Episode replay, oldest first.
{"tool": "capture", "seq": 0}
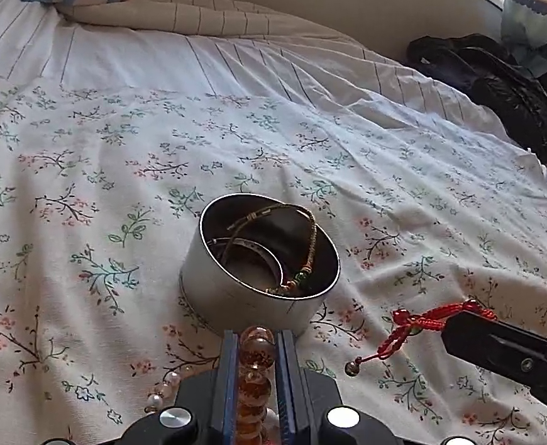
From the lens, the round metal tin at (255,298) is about 21 cm away.
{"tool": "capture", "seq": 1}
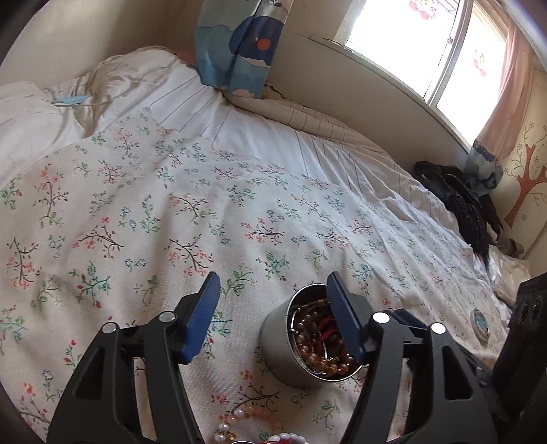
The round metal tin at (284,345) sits 14 cm from the camera.
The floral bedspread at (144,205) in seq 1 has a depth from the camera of 23 cm.
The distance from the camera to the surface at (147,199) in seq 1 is 24 cm.
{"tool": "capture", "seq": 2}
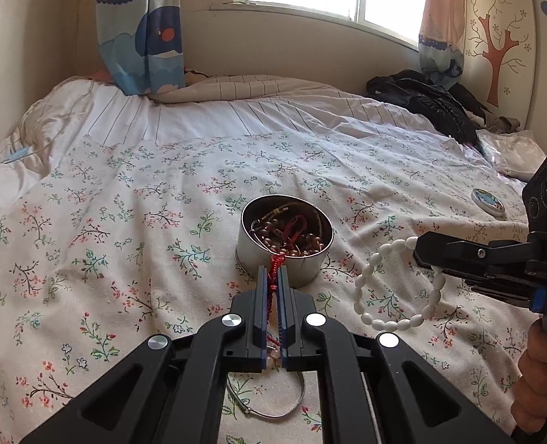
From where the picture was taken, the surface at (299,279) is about 23 cm away.
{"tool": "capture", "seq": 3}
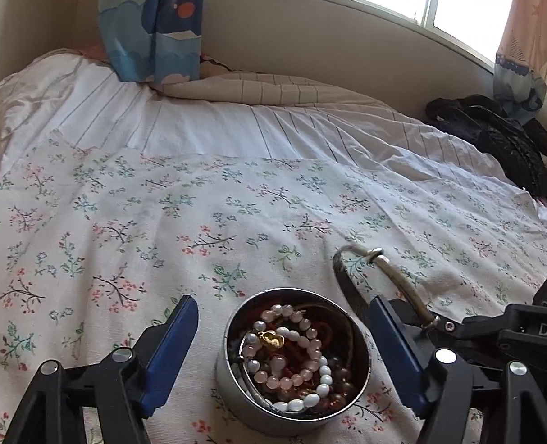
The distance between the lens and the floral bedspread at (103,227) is 27 cm.
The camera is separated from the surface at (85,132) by 44 cm.
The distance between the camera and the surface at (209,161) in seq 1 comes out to 39 cm.
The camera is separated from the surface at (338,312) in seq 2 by 21 cm.
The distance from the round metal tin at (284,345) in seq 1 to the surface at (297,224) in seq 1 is 20 cm.
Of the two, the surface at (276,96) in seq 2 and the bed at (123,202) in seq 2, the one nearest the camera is the bed at (123,202) in seq 2.
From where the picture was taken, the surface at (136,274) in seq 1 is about 18 cm away.
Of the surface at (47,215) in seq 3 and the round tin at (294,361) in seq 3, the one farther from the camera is the surface at (47,215) in seq 3.
